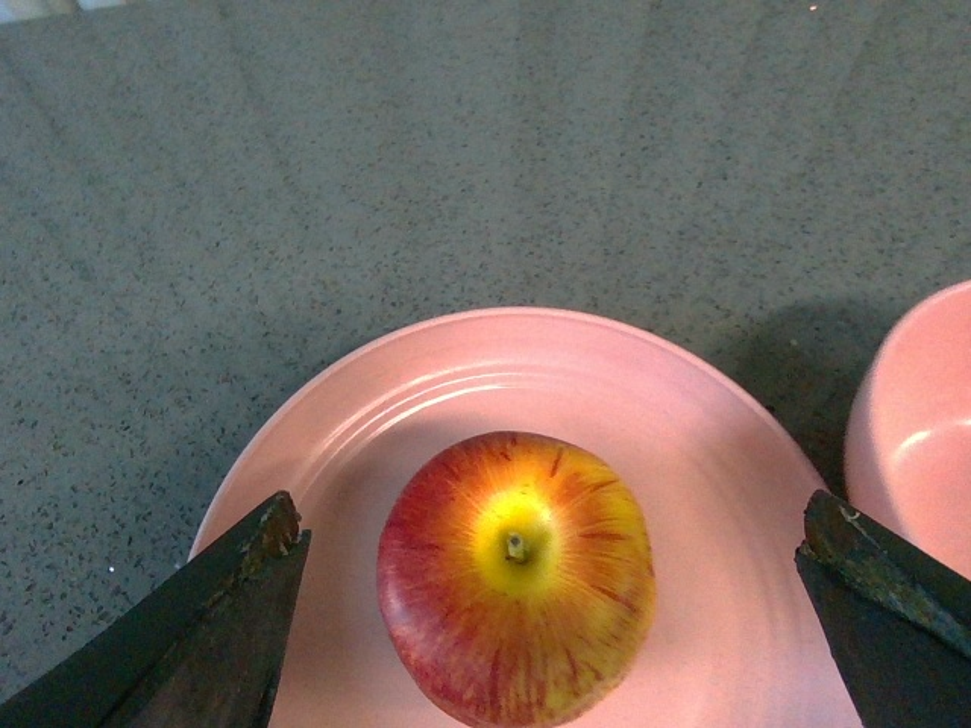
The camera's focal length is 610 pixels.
Is the TCP nearer the plate near (x=722, y=484) or the apple near (x=518, y=592)? apple
would 0.06 m of forward travel leave the gripper short of the bowl near (x=908, y=451) yes
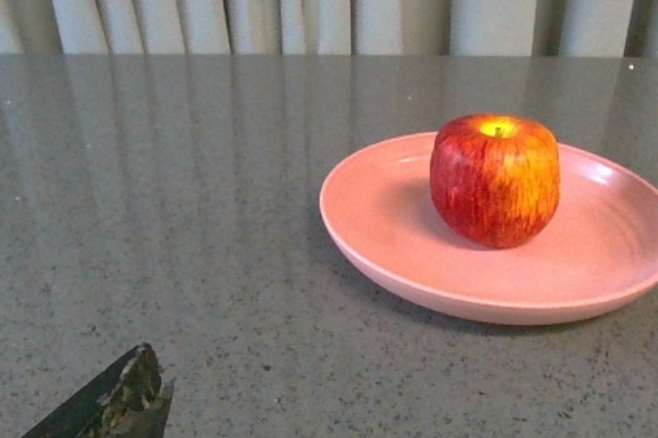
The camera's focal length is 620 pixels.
Is the TCP nearer the plate near (x=610, y=243) or the apple near (x=494, y=162)? apple
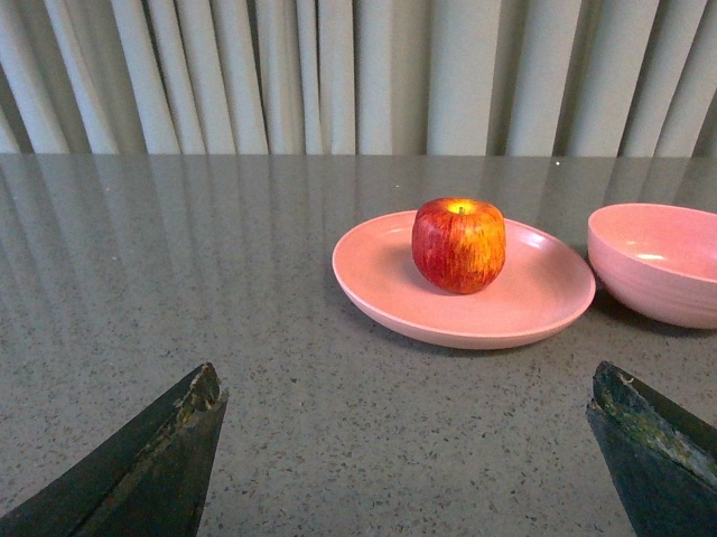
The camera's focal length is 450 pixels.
Is the TCP nearer the apple near (x=459, y=232) or the plate near (x=541, y=291)? apple
